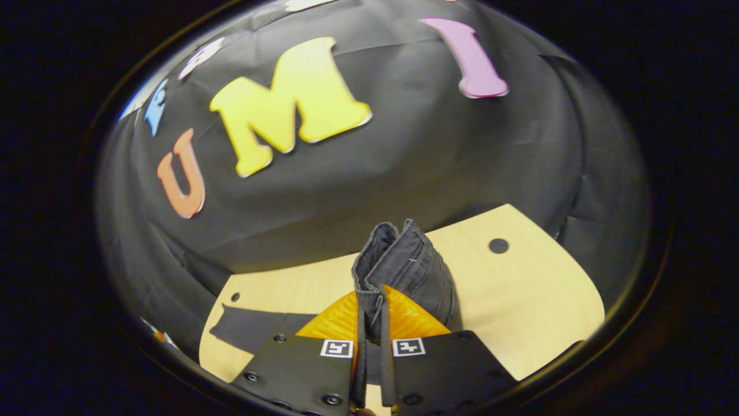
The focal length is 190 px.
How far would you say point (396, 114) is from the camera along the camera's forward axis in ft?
1.11

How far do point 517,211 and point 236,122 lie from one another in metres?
0.82

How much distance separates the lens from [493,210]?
1.559 ft

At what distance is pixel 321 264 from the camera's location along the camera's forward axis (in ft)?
1.87

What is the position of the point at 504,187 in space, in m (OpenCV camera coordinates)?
(0.390, -0.082, 0.435)

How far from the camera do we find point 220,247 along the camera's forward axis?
0.53 m

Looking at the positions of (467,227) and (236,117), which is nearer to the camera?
(236,117)

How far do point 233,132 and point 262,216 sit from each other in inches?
10.99

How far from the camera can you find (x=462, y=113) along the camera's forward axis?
0.33 metres

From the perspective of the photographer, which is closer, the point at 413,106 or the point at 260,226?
the point at 413,106

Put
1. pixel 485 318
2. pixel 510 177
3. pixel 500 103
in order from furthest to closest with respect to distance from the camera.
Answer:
pixel 510 177, pixel 500 103, pixel 485 318

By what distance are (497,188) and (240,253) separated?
889 mm

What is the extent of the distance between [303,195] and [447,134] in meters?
0.38

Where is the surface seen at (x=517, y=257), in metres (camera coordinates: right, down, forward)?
(0.334, 0.117, 0.312)

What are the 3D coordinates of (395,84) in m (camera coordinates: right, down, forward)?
(0.054, -0.309, 0.305)

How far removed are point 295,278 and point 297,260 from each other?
0.07 metres

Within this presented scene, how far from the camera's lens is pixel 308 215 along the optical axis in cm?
47.2

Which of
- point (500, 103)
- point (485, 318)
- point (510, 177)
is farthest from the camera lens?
point (510, 177)

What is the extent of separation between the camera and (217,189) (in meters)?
0.40

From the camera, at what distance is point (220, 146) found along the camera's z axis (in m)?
0.35

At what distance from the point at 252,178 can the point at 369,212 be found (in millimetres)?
329

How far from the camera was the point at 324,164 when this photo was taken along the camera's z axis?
40.0 cm

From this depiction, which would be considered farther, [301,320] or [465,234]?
[465,234]
